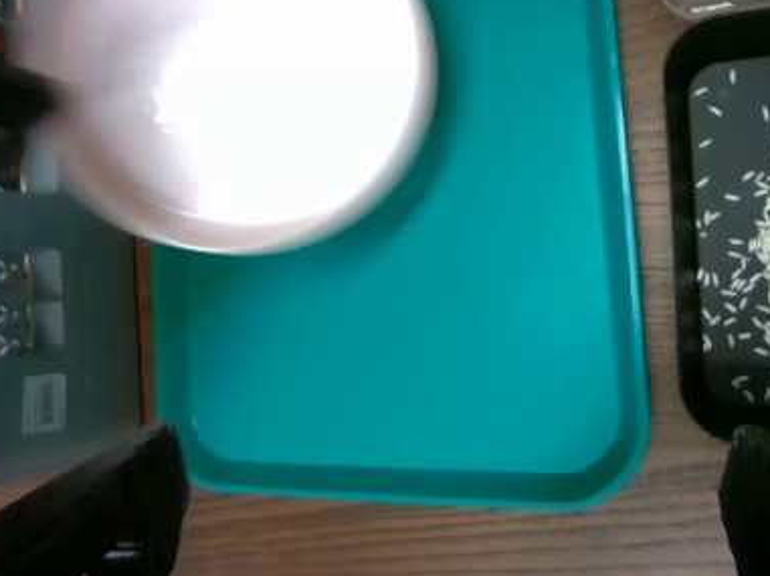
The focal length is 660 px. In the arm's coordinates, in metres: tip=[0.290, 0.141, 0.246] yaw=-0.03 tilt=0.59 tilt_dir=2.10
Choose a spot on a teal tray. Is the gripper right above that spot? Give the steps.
Teal tray: pixel (401, 364)
Going straight down, the gripper lands at: (619, 320)
Offset right in the picture ≈ -0.121 m
Offset up in the picture ≈ -0.030 m
Picture right, in the arm's axes = (cos(yaw), sin(yaw)) = (cos(-0.03), sin(-0.03)) = (1.000, -0.030)
Picture up, in the arm's axes = (-sin(yaw), cos(yaw)) = (0.030, 1.000)
Move = offset right × picture right + offset up × picture up = -0.121 × (1.000, -0.030) + (-0.030) × (0.030, 1.000) = (-0.122, -0.026) m
New position = tip + move = (0.290, 0.141) + (-0.122, -0.026) = (0.168, 0.115) m
Distance to move = √((-0.122)² + (-0.026)²) = 0.125 m
Lined up (within 0.02 m)? 0.125 ≥ 0.02, so no
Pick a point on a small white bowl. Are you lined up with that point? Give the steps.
Small white bowl: pixel (229, 37)
Going straight down, the gripper lands at: (619, 320)
Offset right in the picture ≈ -0.190 m
Offset up in the picture ≈ 0.145 m
Picture right, in the arm's axes = (cos(yaw), sin(yaw)) = (cos(-0.03), sin(-0.03)) = (1.000, -0.030)
Picture up, in the arm's axes = (-sin(yaw), cos(yaw)) = (0.030, 1.000)
Move = offset right × picture right + offset up × picture up = -0.190 × (1.000, -0.030) + 0.145 × (0.030, 1.000) = (-0.186, 0.151) m
New position = tip + move = (0.290, 0.141) + (-0.186, 0.151) = (0.104, 0.292) m
Distance to move = √((-0.186)² + 0.151²) = 0.240 m
Lined up (within 0.02 m)? 0.240 ≥ 0.02, so no
